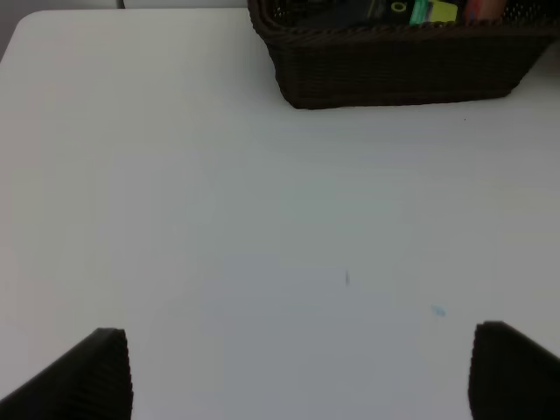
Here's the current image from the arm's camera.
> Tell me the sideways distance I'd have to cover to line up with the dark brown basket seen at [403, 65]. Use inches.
I'd say 4.2 in to the right.
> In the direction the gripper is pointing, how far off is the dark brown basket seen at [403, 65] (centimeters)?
Close to 39.8 cm.
